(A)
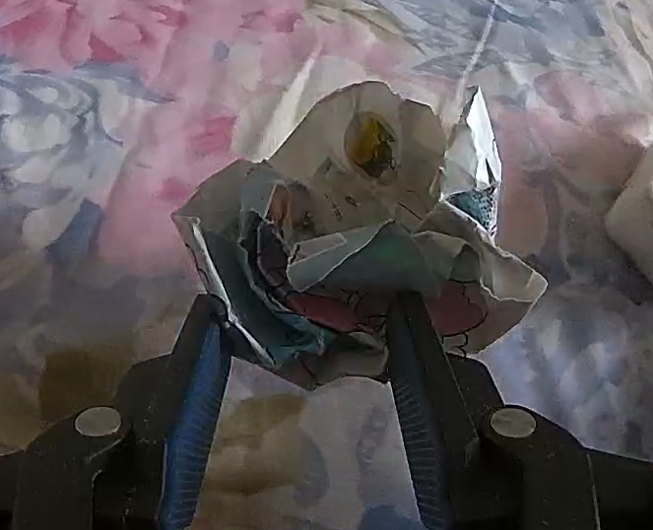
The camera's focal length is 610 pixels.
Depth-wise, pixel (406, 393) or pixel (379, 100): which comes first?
Pixel (406, 393)
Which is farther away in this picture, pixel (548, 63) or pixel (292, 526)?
Pixel (548, 63)
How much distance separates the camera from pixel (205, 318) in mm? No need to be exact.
111 millimetres
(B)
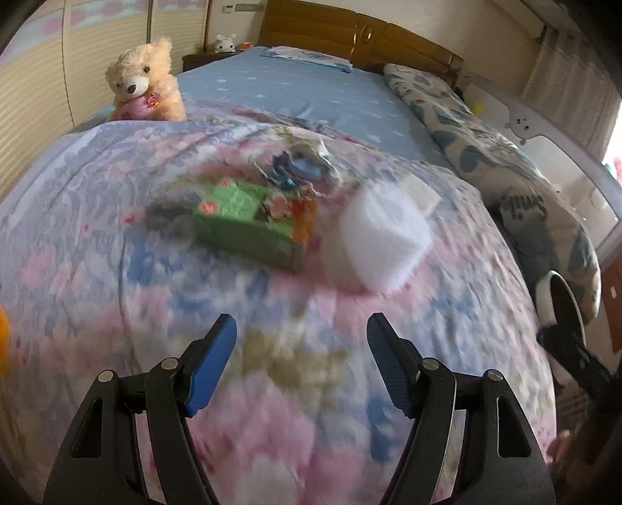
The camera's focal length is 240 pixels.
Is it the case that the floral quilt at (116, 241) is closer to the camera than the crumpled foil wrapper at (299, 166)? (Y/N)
Y
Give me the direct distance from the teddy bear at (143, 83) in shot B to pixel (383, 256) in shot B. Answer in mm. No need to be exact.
458 millimetres
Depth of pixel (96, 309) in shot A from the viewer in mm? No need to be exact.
156 millimetres
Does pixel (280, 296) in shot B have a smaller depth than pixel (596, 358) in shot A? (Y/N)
Y
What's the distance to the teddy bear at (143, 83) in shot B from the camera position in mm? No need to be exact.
268 millimetres
